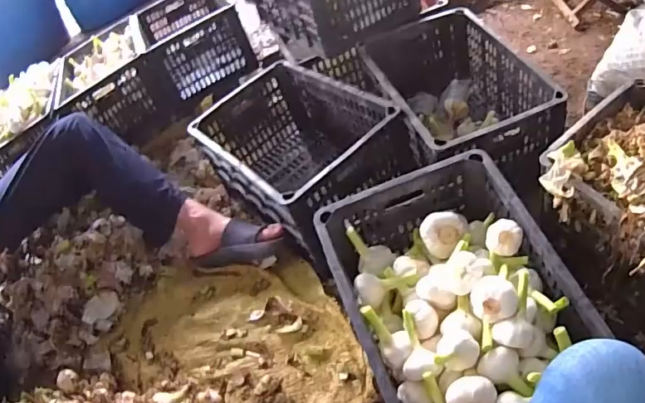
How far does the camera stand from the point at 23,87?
1.457 meters

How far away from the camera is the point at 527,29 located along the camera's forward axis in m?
1.500

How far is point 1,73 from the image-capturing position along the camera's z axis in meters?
2.507

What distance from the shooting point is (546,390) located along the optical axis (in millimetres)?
449

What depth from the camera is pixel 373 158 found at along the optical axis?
97.4cm

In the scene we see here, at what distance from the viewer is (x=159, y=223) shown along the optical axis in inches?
47.53

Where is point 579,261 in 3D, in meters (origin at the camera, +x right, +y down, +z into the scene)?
(0.433, 0.105, 0.783)

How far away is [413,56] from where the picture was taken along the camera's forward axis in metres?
1.231

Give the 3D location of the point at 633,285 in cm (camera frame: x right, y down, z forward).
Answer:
(48.1, 13.7, 68.3)

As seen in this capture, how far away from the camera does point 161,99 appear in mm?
1473

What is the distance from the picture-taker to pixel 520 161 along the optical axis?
93.8cm
